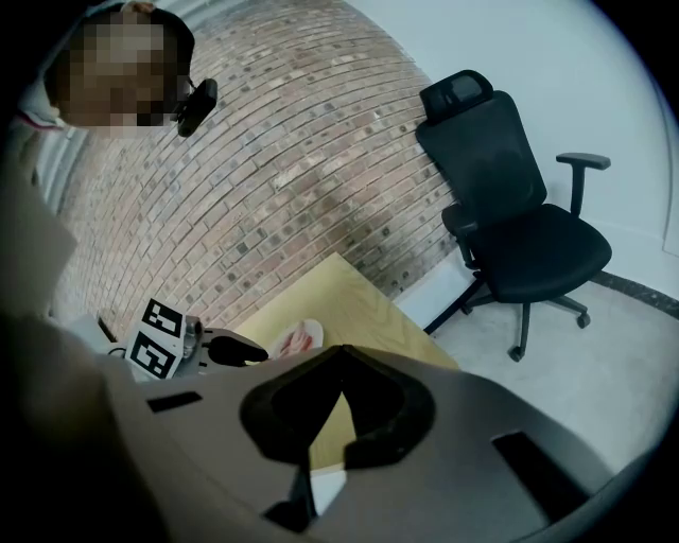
Operator: Is pixel (251,345) in excess of 100 millimetres from the lens?
(1) No
(2) Yes
Robot: (2) Yes
Operator: what depth is pixel (198,272) at
(1) 279 millimetres
(2) 558 millimetres
Robot: (2) 558 millimetres
Operator: What depth does the camera see pixel (376,167) at?
(1) 617 millimetres
(2) 1312 millimetres
Robot: (1) 617 millimetres
Operator: How far does the camera sit from pixel (353,209)?
(1) 642 millimetres
(2) 405 millimetres
Robot: (1) 642 millimetres
Operator: Please tell me the depth of pixel (376,273) as seen from the camera.
(1) 732 millimetres
(2) 333 millimetres
(3) 225 millimetres
(4) 494 millimetres
Robot: (1) 732 millimetres
